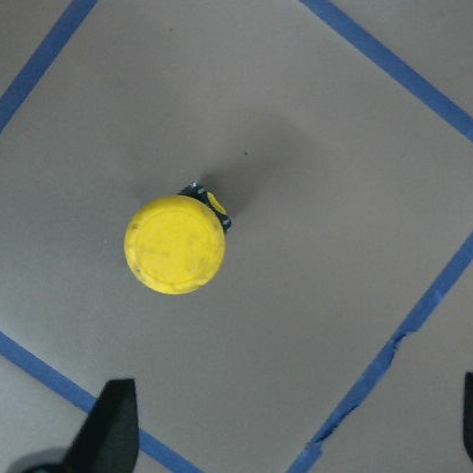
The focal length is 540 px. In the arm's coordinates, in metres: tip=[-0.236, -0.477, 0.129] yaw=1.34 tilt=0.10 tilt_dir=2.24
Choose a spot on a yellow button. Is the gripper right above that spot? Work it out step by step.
Yellow button: pixel (176, 242)
Spot straight below the gripper: (265, 295)
Offset right in the image ≈ -0.039 m
Offset up in the image ≈ 0.039 m
Image right, in the arm's axes = (cos(yaw), sin(yaw)) = (cos(1.34), sin(1.34)) = (0.229, 0.973)
Image up, in the arm's axes = (-sin(yaw), cos(yaw)) = (-0.973, 0.229)
Move = offset right × image right + offset up × image up = -0.039 × (0.229, 0.973) + 0.039 × (-0.973, 0.229) = (-0.047, -0.029) m
Goal = tip + move = (-0.236, -0.477) + (-0.047, -0.029) = (-0.283, -0.506) m
Length of the move = √((-0.047)² + (-0.029)²) = 0.055 m
Lined up (within 0.02 m)? 0.055 ≥ 0.02, so no
